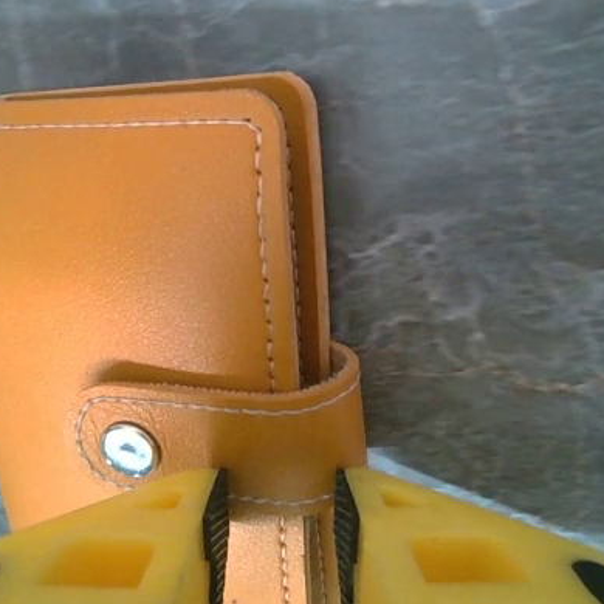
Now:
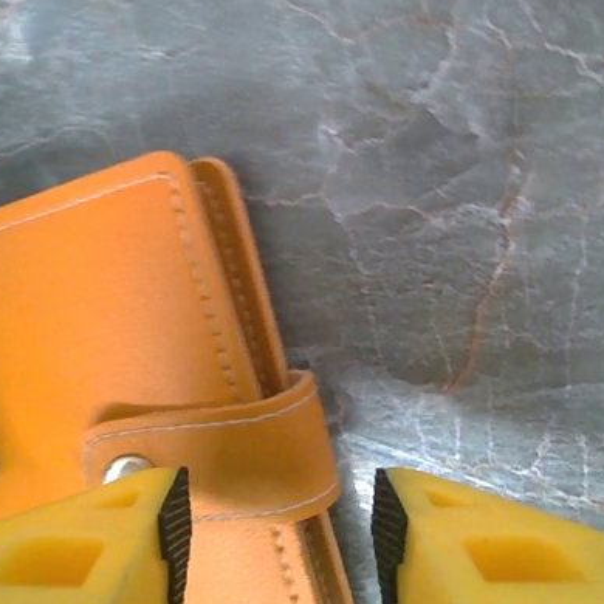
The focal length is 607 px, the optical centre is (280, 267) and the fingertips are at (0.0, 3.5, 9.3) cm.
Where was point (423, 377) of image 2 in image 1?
[602, 258]
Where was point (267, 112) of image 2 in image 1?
out of view
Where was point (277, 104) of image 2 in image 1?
out of view
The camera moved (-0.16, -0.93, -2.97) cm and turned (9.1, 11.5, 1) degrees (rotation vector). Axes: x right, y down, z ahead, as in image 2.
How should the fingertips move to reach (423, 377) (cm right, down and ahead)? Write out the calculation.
In image 1: (602, 258)
Lens distortion: small
Corrected for the turn = (602, 258) rotated by (-9.1, -11.5, -1) degrees = (462, 348)
Disparity in x = 462 - 423 = 39 px
Pixels from centre = 462 - 280 = 182 px
Depth = (focal length · move right - pixels from centre · move ahead) / disparity = (607 · (-0.16) - 182 · (-2.97)) / 39 = (-97.12 - (-540.54)) / 39 = 443.42 / 39 = 11.4 cm
Right of the camera = (x - centre x) · depth / focal length = (423 - 280) · 11.4 / 607 = 2.7 cm
Down from the camera = (y - centre y) · depth / focal length = (377 - 267) · 11.4 / 607 = 2.1 cm
From the fingertips = (right, down, depth) - fingertips = (2.7, 2.1, 11.4) - (0.0, 3.5, 9.3) = (2.7, -1.4, 2.1) cm
Would the fingertips close on that exact spot? no
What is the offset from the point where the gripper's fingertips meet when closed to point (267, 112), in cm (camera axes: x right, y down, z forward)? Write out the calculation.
In image 1: out of view, so can't triangulate
Depth by eye ≈ 11.0 cm
Right of the camera = (x - centre x) · depth / focal length = (267 - 280) · 11.0 / 607 = -0.2 cm
Down from the camera = (y - centre y) · depth / focal length = (112 - 267) · 11.0 / 607 = -2.8 cm
From the fingertips = (right, down, depth) - fingertips = (-0.2, -2.8, 11.0) - (0.0, 3.5, 9.3) = (-0.2, -6.3, 1.7) cm
Would the fingertips close on that exact spot? no
